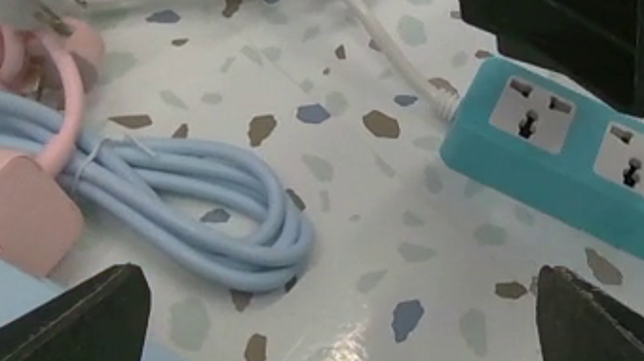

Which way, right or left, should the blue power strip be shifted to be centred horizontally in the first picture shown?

left

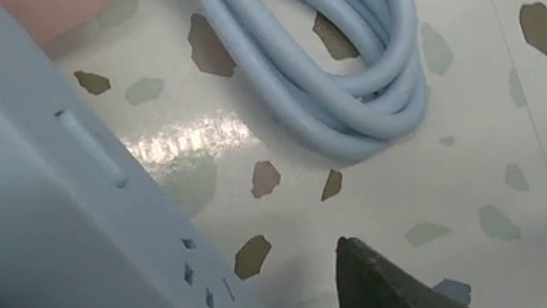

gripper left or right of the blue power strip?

right

